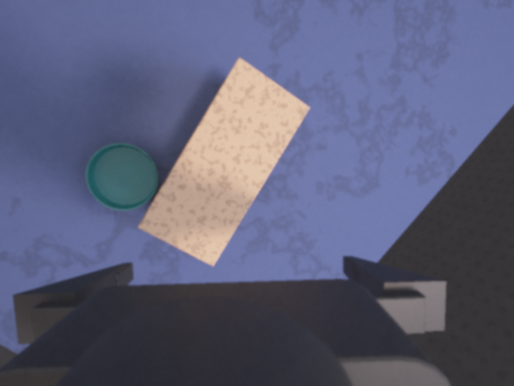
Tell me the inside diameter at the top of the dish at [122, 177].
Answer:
approx. 5.4 centimeters
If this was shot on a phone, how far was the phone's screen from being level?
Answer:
approx. 13°
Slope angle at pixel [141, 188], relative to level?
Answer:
approx. 0°
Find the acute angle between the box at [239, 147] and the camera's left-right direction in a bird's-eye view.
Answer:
approx. 58°
